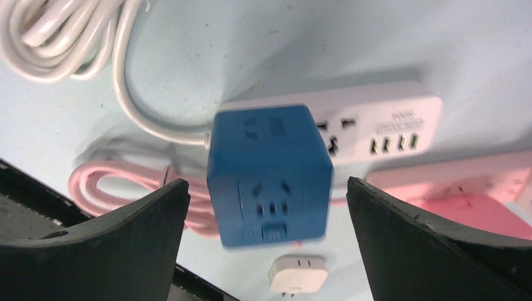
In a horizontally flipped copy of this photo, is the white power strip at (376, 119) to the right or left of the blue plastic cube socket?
Left.
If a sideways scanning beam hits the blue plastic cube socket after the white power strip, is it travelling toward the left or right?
Left.
